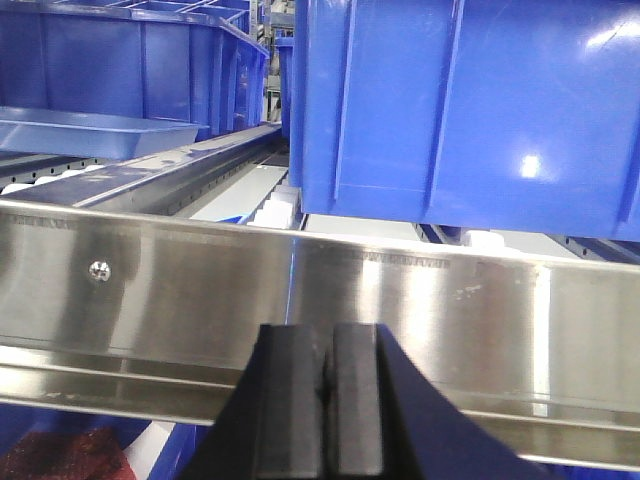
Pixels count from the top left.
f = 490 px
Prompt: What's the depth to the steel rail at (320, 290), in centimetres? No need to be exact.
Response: I'd estimate 22 centimetres.

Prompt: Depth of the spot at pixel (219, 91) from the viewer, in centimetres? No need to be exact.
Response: 72 centimetres from the camera.

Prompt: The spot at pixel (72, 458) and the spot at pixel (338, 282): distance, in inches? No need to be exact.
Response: 31 inches or so.

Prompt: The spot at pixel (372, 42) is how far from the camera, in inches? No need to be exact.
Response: Estimated at 12 inches.

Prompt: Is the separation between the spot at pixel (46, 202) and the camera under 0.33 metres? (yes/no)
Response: yes

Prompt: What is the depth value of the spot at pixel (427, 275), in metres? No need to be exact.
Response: 0.22 metres.

